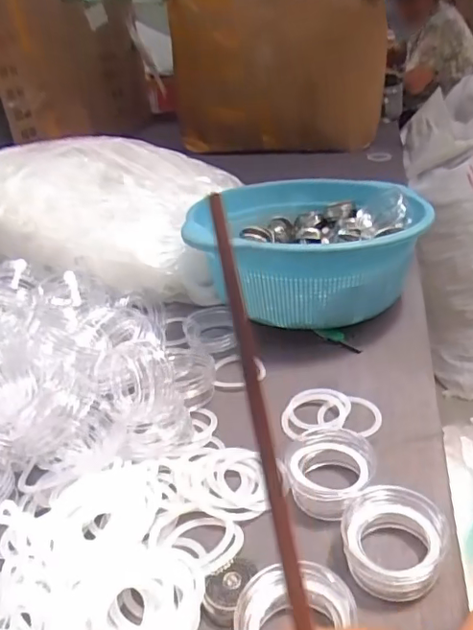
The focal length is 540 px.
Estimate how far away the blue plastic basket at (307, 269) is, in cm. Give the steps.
Edges: (182, 226), (430, 226)
Real span ≈ 30.5 cm
Apparent span = 430 - 182 = 248 px
Depth = focal length * real span / apparent span = 540 * 30.5 / 248 = 66.4 cm
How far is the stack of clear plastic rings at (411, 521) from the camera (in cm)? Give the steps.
Edges: (395, 485), (395, 602)
Real span ≈ 7.9 cm
Apparent span = 602 - 485 = 117 px
Depth = focal length * real span / apparent span = 540 * 7.9 / 117 = 36.5 cm
